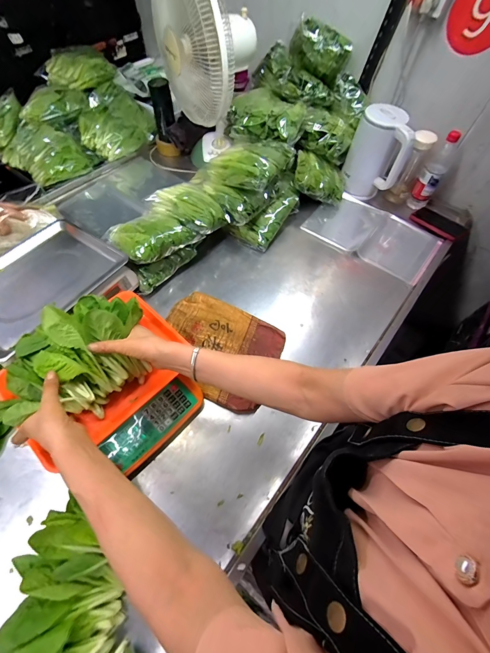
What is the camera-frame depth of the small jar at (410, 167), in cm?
90.4
